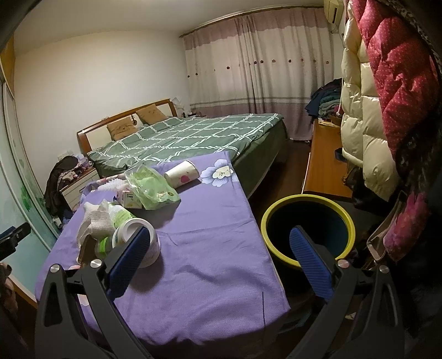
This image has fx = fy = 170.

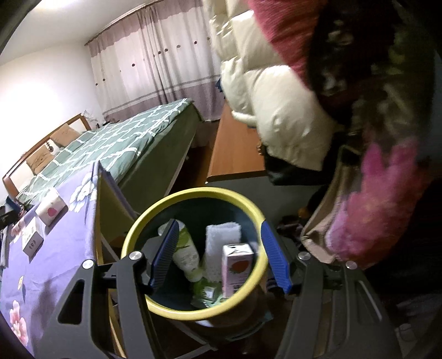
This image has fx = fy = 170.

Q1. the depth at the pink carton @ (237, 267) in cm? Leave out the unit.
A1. 27.7

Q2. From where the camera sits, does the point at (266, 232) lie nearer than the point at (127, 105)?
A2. yes

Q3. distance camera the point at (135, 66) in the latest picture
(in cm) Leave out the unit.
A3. 223.0

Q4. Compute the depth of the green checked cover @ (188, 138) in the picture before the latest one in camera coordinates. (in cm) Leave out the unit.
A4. 163.5

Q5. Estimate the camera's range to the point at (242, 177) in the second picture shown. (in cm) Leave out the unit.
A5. 54.7

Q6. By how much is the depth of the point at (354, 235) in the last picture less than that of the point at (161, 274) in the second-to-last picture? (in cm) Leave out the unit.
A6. 12.8

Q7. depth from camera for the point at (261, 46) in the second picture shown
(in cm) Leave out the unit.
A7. 14.4

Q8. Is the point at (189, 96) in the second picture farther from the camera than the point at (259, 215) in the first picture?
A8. yes

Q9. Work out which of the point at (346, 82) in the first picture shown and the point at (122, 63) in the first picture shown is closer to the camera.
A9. point at (346, 82) in the first picture shown

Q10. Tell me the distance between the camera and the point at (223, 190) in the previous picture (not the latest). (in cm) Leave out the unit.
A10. 42.5

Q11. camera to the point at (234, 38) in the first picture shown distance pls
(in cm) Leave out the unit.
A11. 231.4

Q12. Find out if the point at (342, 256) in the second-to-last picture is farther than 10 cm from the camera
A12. yes

